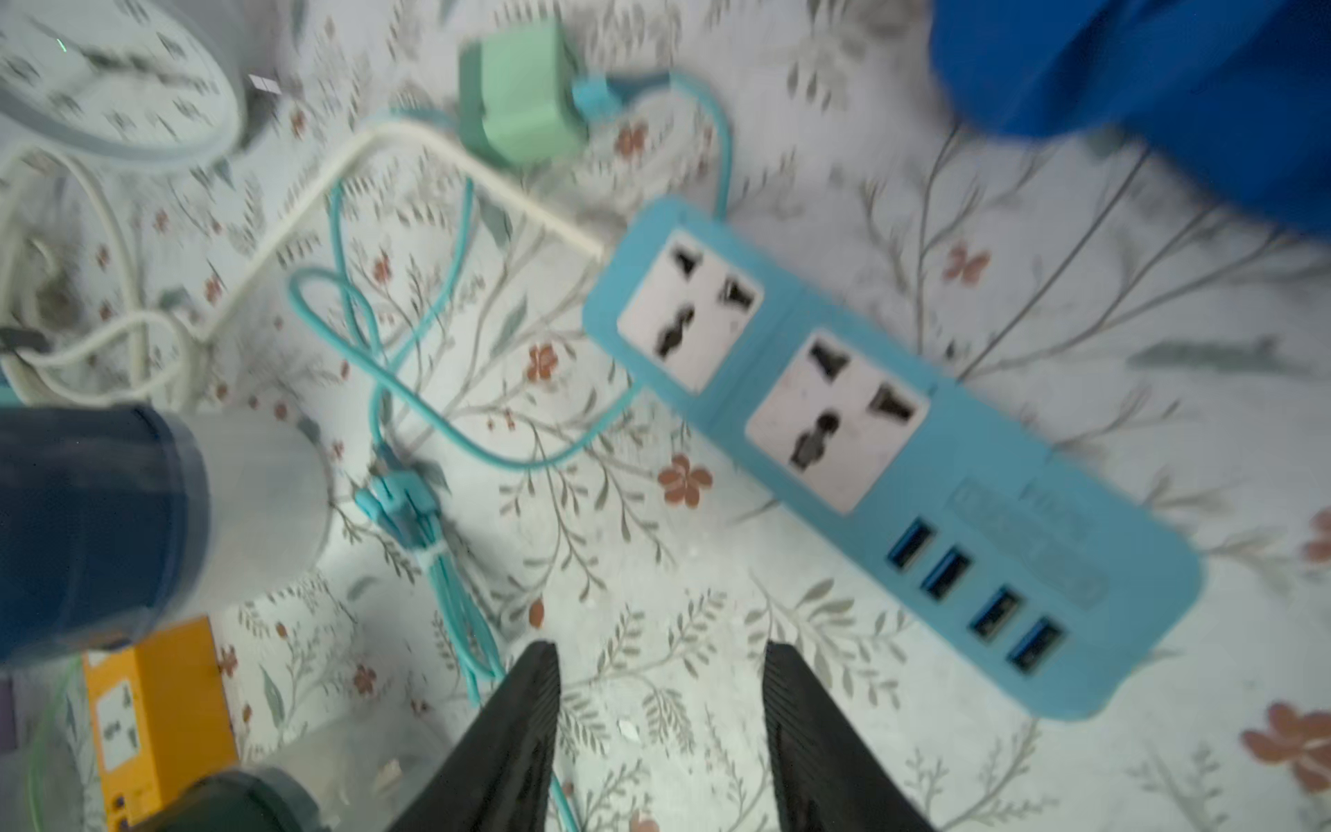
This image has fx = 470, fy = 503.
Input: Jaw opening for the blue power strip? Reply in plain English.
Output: My estimate is 4.8 cm.
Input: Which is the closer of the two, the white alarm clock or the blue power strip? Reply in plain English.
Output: The blue power strip is nearer the lens.
